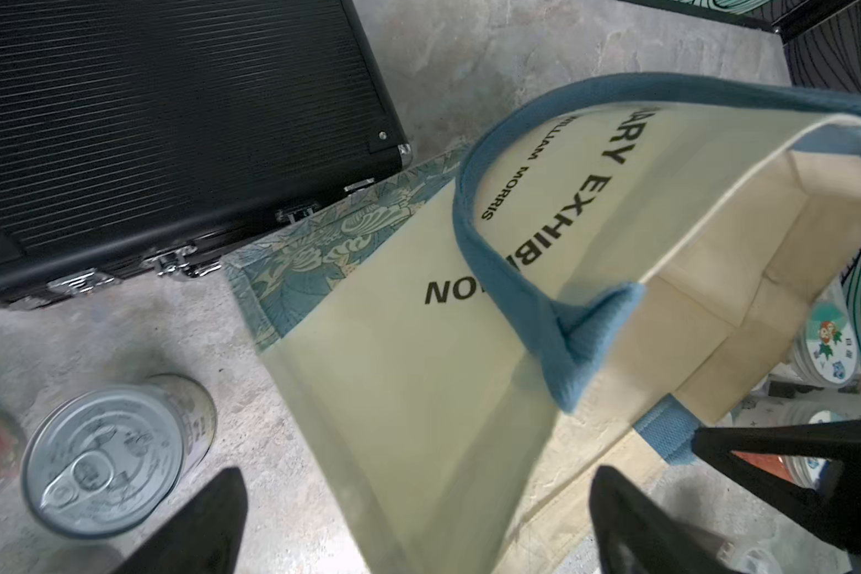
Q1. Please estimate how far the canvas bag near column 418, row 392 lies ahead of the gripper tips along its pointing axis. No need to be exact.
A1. about 5cm

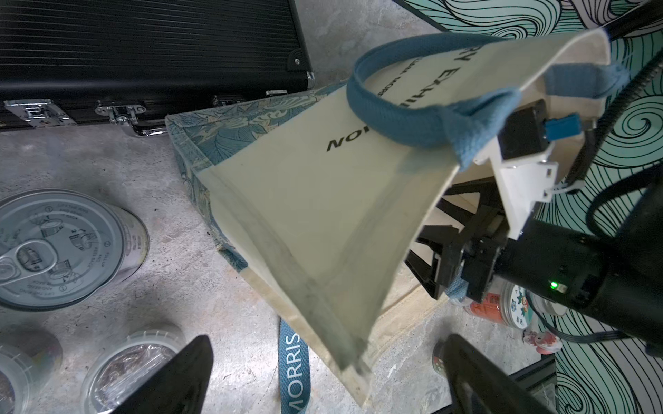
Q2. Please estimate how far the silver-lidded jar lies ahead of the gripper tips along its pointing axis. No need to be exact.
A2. about 7cm

